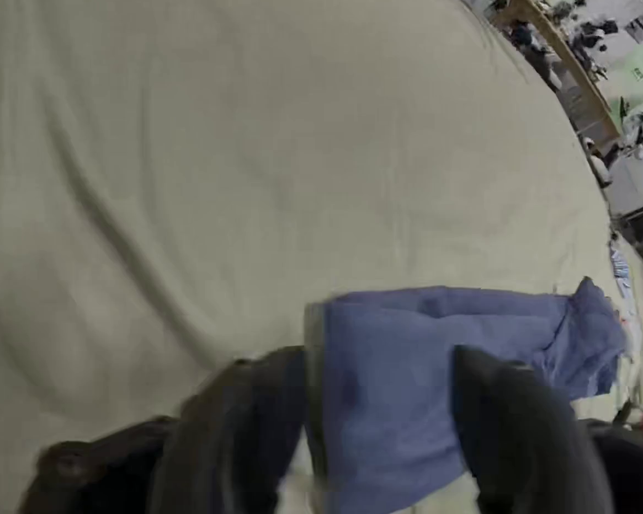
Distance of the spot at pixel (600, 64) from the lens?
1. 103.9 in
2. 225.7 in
1. 103.9 in
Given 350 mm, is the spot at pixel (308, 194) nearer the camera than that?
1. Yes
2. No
1. Yes
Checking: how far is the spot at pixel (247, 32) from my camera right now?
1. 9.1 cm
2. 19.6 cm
2. 19.6 cm
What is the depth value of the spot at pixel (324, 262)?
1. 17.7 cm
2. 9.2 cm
1. 17.7 cm
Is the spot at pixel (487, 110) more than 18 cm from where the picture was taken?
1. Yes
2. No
1. Yes
